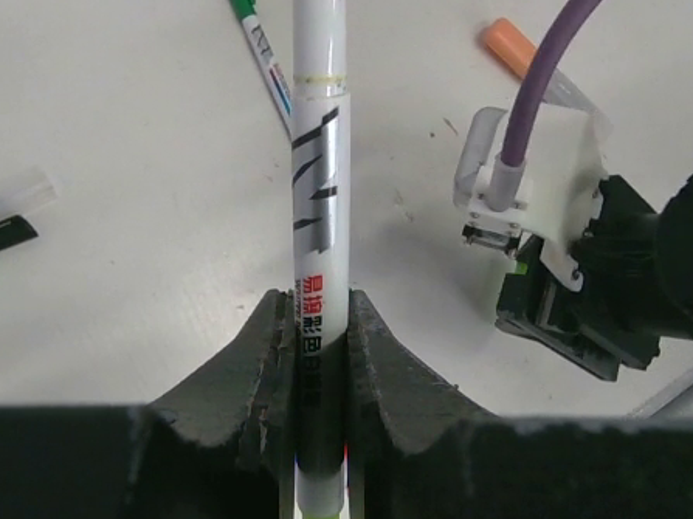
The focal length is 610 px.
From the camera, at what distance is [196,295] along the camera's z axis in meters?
0.343

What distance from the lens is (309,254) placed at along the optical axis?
0.107 metres

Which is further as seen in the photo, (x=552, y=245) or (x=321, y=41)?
(x=552, y=245)

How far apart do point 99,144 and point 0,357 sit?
12.5 cm

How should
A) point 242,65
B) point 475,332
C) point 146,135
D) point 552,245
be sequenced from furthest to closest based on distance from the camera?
point 475,332 > point 242,65 > point 146,135 > point 552,245

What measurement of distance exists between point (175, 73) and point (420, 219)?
17.8cm

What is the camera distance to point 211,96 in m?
0.360

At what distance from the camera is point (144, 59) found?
35.0 centimetres

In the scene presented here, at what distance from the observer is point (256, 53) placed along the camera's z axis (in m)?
0.369

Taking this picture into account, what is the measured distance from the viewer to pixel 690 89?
0.496m

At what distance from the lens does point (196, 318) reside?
34.1 cm

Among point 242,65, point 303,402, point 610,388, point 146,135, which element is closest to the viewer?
point 303,402

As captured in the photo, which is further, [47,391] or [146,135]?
[146,135]

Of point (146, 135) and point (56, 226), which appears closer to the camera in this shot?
point (56, 226)

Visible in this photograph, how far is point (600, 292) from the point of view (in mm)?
279

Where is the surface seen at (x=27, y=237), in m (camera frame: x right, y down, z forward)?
(-0.168, -0.011, 0.312)

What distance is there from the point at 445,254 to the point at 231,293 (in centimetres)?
14.1

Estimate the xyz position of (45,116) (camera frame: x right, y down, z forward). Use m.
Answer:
(-0.168, -0.079, 0.327)

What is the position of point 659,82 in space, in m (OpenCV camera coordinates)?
(0.250, -0.141, 0.485)

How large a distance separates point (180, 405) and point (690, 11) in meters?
0.578

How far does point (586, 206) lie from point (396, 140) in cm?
15.5

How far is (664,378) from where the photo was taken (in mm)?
445

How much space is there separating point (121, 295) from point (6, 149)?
100 millimetres
